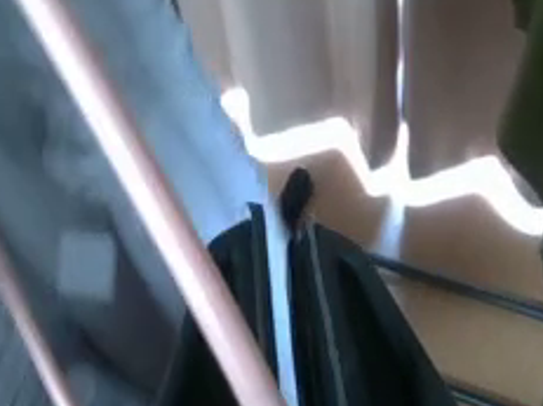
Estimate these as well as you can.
more distant of point (x=266, y=116) / point (x=485, y=59): Point (x=266, y=116)
camera-to-point (x=421, y=160) distance: 114.9 centimeters
depth at point (x=318, y=132): 117.9 centimeters
point (x=318, y=132)–point (x=421, y=160) distance: 15.9 centimeters
true distance point (x=325, y=144) to point (x=323, y=188): 6.8 centimeters
measured distance point (x=323, y=146) to point (x=485, y=59): 29.3 centimeters
camera depth of point (x=323, y=188): 118.0 centimeters
range to point (x=325, y=144): 118.3 centimeters
